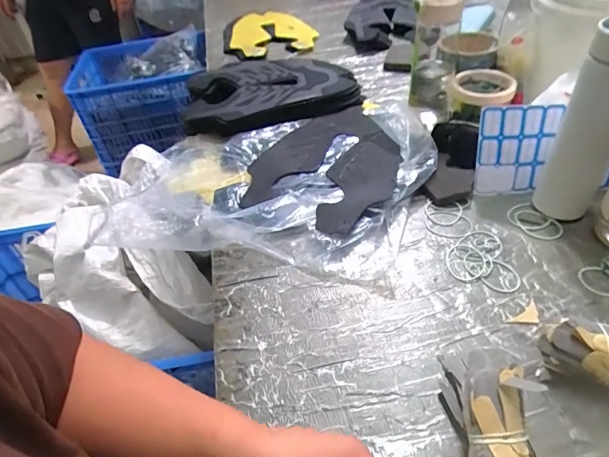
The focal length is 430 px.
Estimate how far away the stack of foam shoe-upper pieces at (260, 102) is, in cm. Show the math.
Endpoints: (181, 114), (354, 75)
Actual size ≈ 32.8 cm
Size in the image = √((354 − 181)² + (114 − 75)²) = 177 px
Depth = focal length × actual size / size in the image = 430 × 32.8 / 177 = 79.7 cm
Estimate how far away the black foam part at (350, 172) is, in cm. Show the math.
Endpoints: (241, 208), (361, 107)
Actual size ≈ 23.8 cm
Size in the image = √((361 − 241)² + (208 − 107)²) = 157 px
Depth = focal length × actual size / size in the image = 430 × 23.8 / 157 = 65.2 cm
